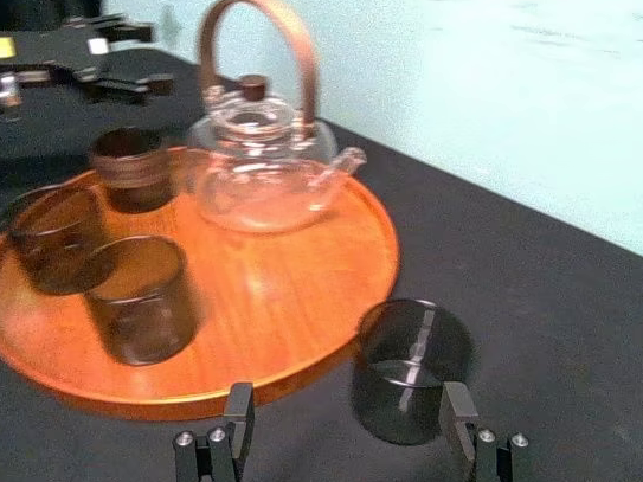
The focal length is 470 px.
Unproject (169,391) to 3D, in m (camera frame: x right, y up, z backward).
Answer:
(-0.094, -0.094, -0.288)

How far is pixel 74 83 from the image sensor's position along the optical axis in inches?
16.03

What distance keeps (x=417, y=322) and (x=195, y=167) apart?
0.780 feet

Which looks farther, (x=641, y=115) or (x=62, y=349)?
(x=641, y=115)

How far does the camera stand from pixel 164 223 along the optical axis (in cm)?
43.4

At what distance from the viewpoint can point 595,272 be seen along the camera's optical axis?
394mm

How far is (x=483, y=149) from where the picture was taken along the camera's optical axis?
501 millimetres

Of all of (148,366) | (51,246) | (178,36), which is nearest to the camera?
(148,366)

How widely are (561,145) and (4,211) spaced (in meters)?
0.476

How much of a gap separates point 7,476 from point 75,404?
4.6 centimetres

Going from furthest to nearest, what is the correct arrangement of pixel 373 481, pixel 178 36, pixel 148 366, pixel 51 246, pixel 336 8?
pixel 178 36 → pixel 336 8 → pixel 51 246 → pixel 148 366 → pixel 373 481

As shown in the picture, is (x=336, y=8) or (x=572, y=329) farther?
(x=336, y=8)

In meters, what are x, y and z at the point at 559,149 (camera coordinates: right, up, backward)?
(0.229, 0.088, -0.444)

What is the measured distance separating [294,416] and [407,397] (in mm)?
80

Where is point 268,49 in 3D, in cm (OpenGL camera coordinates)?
(-7.7, 27.8, -68.6)

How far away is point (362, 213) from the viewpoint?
45.2 cm

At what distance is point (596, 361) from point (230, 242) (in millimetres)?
300

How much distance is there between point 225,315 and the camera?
34.1 centimetres

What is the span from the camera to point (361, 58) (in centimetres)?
57.1

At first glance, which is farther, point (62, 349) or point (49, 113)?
point (49, 113)

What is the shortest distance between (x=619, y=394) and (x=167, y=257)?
1.033 ft

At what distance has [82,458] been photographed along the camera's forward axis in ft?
0.842

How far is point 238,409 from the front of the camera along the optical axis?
16.2 centimetres
